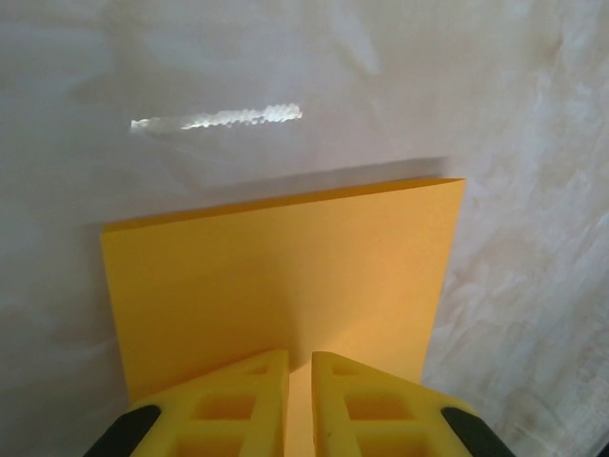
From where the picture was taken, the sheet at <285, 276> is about 3.3 inches away.
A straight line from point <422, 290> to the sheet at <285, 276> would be 2.0 inches long.
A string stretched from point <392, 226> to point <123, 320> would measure 2.6 inches.
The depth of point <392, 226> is 3.8 inches.
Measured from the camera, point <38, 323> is 2.5 inches away.
